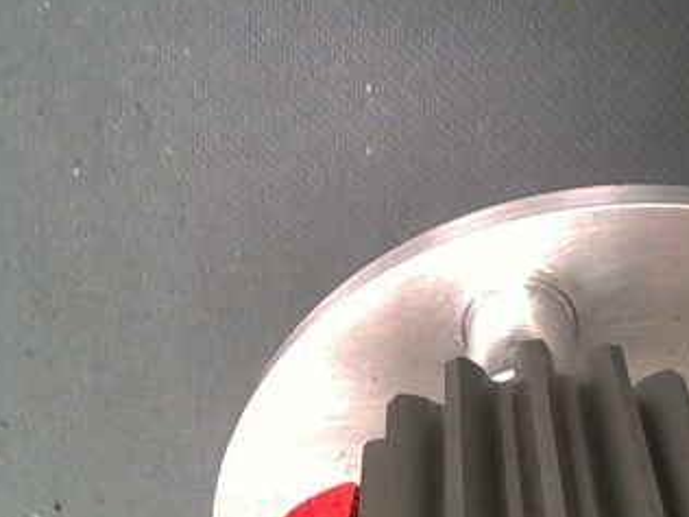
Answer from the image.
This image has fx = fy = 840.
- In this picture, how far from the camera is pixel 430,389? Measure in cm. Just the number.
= 12.3
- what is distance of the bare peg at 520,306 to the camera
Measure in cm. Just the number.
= 11.2
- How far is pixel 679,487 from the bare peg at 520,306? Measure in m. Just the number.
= 0.039
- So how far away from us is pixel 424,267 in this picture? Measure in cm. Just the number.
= 11.6
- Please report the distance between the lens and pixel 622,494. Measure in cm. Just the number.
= 7.4
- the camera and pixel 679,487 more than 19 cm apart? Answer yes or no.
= No.
